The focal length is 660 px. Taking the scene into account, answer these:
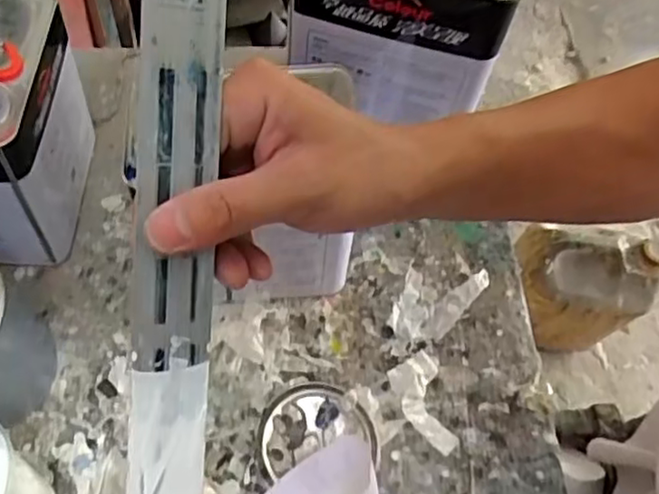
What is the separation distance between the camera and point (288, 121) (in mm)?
251

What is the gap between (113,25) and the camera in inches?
38.21

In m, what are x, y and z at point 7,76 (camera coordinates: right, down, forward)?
(-0.241, -0.127, 0.465)

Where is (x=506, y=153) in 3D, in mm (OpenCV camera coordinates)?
(79, -43, 305)

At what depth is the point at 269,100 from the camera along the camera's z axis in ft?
0.815

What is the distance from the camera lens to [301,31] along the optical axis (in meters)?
0.507

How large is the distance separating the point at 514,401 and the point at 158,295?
1.315ft

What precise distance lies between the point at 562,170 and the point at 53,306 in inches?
17.69

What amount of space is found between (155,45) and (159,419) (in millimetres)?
143

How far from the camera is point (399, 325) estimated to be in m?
0.595

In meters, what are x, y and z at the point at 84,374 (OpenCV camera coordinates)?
(-0.208, 0.107, 0.552)

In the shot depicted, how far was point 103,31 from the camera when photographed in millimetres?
964

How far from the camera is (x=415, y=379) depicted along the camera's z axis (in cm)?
56.0

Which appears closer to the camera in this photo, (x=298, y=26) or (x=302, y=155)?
(x=302, y=155)

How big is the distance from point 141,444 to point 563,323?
113.8cm

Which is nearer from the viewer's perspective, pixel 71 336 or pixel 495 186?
pixel 495 186

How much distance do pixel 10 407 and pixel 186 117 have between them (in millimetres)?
385

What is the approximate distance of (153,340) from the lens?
0.819ft

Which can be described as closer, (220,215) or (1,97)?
(220,215)

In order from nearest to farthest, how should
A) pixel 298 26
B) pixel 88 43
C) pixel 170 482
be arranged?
pixel 170 482 < pixel 298 26 < pixel 88 43

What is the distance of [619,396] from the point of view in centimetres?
140.5

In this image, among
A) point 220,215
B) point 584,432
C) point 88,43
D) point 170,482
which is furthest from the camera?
point 88,43

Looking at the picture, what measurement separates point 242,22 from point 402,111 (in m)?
0.812
